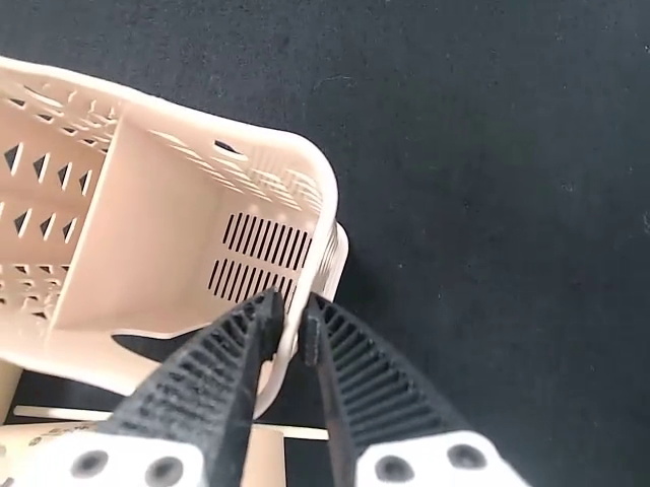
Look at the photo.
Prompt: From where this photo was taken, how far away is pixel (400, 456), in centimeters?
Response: Looks like 8.0 centimeters.

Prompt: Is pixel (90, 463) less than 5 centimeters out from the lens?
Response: no

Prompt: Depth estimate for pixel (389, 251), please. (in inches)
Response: Somewhere near 10.4 inches.

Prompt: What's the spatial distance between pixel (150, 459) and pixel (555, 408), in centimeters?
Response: Roughly 23.7 centimeters.

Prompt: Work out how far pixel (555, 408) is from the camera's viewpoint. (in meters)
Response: Pixel (555, 408) sits about 0.249 meters away.

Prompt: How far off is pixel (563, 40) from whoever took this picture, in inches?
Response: About 10.8 inches from the camera.

